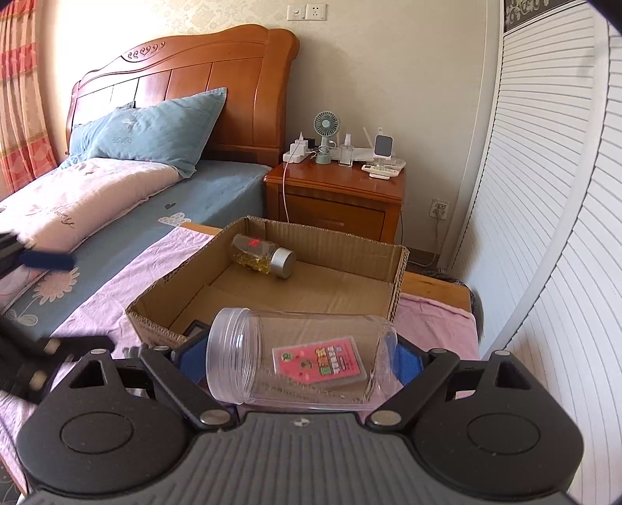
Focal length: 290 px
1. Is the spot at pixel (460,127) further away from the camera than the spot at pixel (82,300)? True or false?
True
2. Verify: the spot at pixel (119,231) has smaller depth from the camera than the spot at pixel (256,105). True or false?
True
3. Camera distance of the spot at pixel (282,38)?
Approximately 90.2 cm
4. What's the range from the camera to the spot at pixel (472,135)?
Approximately 98.1 cm
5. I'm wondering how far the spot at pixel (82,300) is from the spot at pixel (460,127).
Approximately 140.6 cm
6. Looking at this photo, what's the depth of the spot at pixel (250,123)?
Approximately 106.9 cm
